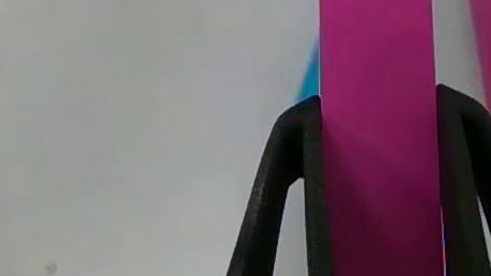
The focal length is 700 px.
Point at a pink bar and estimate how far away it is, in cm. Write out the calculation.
Pixel: (378, 102)
Edges: (323, 129), (436, 124)
Apparent size = √((436 - 323)² + (129 - 124)²) = 113 px
Real size ≈ 1.9 cm
Depth = focal length · real size / apparent size = 700 · 1.9 / 113 = 11.8 cm
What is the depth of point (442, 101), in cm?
12.2
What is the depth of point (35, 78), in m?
0.218
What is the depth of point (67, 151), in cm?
21.2
